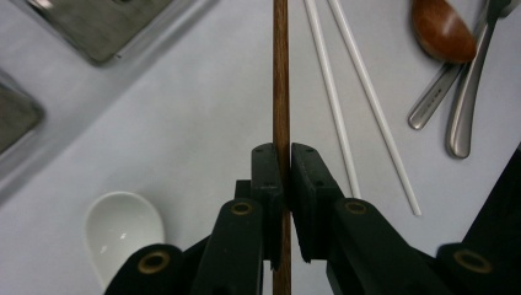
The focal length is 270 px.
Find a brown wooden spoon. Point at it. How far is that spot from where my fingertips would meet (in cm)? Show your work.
Where the fingertips would meet: pixel (284, 163), depth ≈ 11.2 cm
Brown wooden spoon: pixel (444, 35), depth ≈ 19.5 cm
Forward = object depth - fingertip depth = 19.5 - 11.2 = 8.3 cm
Right of the fingertips ≈ 12.6 cm
Down from the fingertips ≈ -9.0 cm
Straight-line distance = √(forward² + right² + down²) = √(8.3² + 12.6² + (-9.0)²) = 17.6 cm
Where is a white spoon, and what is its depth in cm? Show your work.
Pixel: (123, 224)
Edge pixels: (89, 252), (150, 205)
Apparent span = √((150 - 89)² + (252 - 205)²) = 77 px
Actual span ≈ 4.5 cm
Distance = focal length · actual span / apparent span = 270 · 4.5 / 77 = 15.8 cm
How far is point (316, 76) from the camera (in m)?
0.195
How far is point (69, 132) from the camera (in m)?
0.167
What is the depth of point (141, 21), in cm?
17.7
